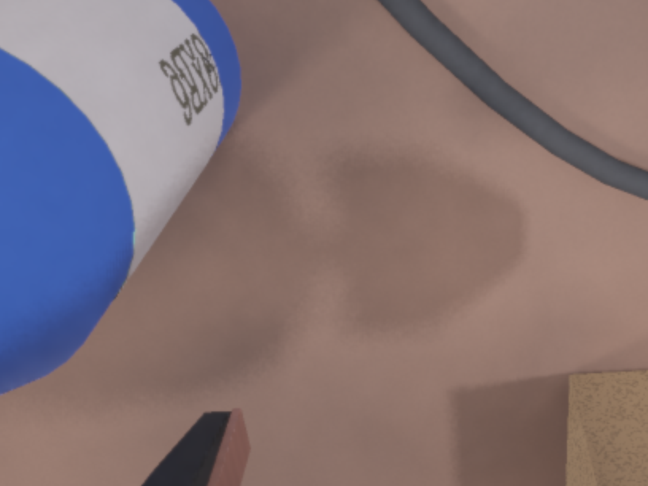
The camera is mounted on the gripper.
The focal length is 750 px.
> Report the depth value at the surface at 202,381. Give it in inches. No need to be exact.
8
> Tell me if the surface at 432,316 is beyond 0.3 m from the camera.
Nope
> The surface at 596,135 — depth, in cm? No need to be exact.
15
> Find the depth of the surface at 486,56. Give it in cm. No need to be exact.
15
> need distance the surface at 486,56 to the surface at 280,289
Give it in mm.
71
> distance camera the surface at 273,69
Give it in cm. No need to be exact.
15
